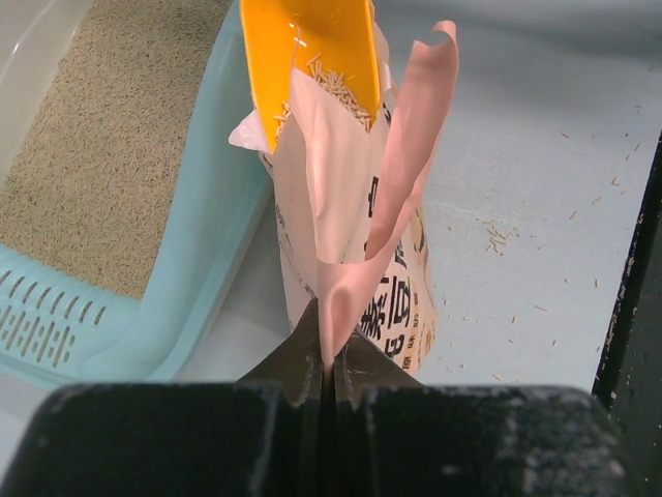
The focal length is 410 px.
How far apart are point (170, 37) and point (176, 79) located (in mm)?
50

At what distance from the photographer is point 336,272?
0.094 m

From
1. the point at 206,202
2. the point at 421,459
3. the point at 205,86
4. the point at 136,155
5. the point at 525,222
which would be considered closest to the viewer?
the point at 421,459

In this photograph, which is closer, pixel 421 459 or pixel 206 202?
pixel 421 459

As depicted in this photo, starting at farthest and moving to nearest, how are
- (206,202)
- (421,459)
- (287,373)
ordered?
(206,202) > (287,373) > (421,459)

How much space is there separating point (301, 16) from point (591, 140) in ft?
1.082

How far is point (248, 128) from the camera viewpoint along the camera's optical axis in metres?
0.171

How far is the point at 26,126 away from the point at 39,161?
0.042m

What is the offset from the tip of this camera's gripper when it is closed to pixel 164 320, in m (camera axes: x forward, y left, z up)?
(0.144, 0.122, -0.033)

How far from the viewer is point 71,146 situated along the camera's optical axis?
438mm

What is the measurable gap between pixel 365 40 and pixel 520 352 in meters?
0.314

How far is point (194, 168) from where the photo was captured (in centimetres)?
27.3

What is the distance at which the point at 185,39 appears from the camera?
43.6 centimetres

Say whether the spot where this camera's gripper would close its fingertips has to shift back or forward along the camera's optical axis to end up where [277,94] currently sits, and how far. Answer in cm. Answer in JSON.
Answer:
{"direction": "forward", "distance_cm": 2.5}

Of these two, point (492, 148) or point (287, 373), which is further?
point (492, 148)

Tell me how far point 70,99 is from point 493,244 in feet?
1.562

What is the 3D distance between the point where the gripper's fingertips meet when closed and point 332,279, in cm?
5.7

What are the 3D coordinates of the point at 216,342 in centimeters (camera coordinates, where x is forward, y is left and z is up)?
(40.1, 11.7, -9.0)

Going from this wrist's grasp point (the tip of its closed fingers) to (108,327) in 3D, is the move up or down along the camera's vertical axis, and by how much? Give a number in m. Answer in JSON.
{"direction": "down", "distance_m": 0.041}

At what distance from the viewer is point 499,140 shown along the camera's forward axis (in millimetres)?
391

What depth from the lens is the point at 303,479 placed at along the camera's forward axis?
0.061 m

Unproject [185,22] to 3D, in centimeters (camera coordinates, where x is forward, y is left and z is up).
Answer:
(43.9, 16.3, 25.1)

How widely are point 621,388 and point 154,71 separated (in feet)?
1.821

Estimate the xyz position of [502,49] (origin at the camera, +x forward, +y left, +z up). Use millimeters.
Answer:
(399, -167, 201)

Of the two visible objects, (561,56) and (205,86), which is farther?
(561,56)

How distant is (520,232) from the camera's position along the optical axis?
0.380 metres

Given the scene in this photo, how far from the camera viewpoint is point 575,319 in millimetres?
366
